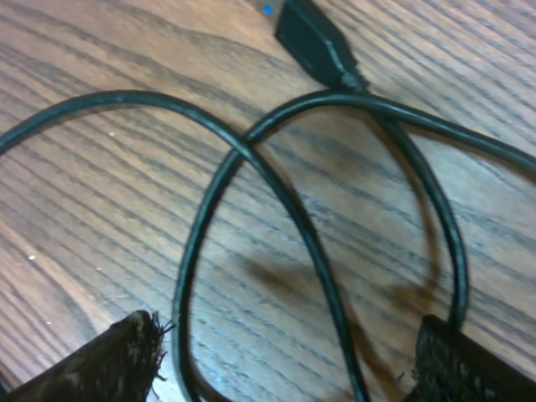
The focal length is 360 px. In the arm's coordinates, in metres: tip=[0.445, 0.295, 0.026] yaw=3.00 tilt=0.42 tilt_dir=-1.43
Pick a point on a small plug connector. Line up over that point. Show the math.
Small plug connector: at (308, 34)
Going straight down, the gripper lands at: (302, 296)
Error right in the image ≈ 0.003 m
Error up in the image ≈ 0.086 m
Image right, in the arm's axes = (cos(yaw), sin(yaw)) = (cos(3.00), sin(3.00)) = (-0.990, 0.141)
Image up, in the arm's axes = (-sin(yaw), cos(yaw)) = (-0.141, -0.990)
Move = error right × image right + error up × image up = 0.003 × (-0.990, 0.141) + 0.086 × (-0.141, -0.990) = (-0.015, -0.085) m
Goal = tip + move = (0.445, 0.295) + (-0.015, -0.085) = (0.430, 0.210) m
Length of the move = √((-0.015)² + (-0.085)²) = 0.086 m
Lined up before the move (within 0.02 m)? 0.086 ≥ 0.02, so no
